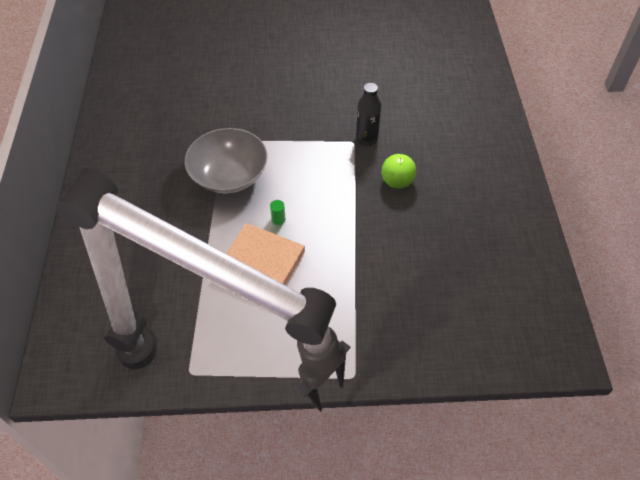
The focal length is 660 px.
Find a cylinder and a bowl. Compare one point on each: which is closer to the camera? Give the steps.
Cylinder: pixel (277, 212), depth ≈ 139.7 cm
Bowl: pixel (226, 160), depth ≈ 153.7 cm
Compare the depths: 139.7 < 153.7
Closer to the camera: cylinder
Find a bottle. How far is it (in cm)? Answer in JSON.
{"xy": [368, 116], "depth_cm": 148.9}
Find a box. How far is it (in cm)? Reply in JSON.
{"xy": [267, 252], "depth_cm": 136.4}
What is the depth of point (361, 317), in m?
1.303
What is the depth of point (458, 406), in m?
2.164
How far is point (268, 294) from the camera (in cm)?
85.9
